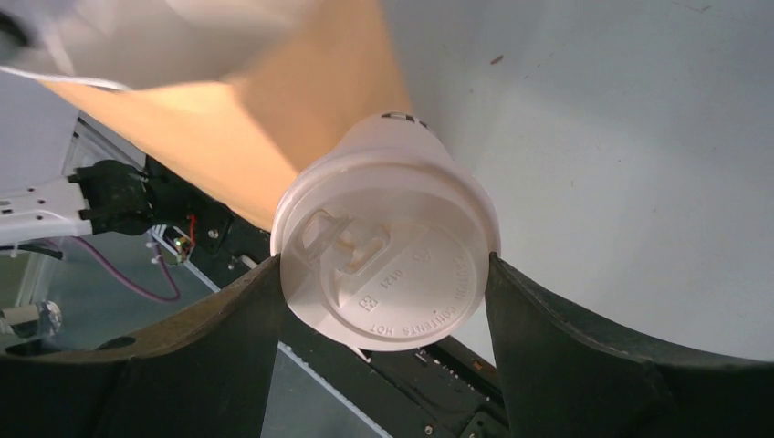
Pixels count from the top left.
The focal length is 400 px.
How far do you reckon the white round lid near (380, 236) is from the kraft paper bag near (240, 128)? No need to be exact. The straight-line distance between the white round lid near (380, 236) and the kraft paper bag near (240, 128) is 120 millimetres.
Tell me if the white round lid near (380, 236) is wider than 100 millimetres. No
